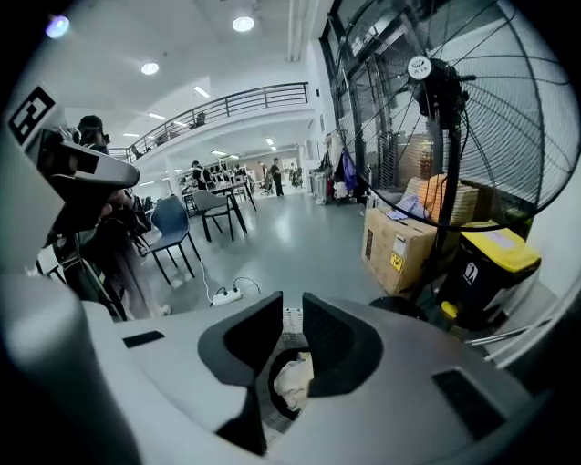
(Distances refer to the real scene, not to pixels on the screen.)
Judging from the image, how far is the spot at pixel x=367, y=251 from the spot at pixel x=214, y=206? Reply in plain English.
I'd say 5.9 ft.
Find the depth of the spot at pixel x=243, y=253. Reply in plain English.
Around 5.4 ft.
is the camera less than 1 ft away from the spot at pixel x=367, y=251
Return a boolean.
false
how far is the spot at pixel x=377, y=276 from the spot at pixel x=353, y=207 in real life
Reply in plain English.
Somewhere around 6.1 ft.
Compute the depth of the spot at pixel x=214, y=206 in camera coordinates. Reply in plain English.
The spot at pixel x=214, y=206 sits about 5.5 ft away.
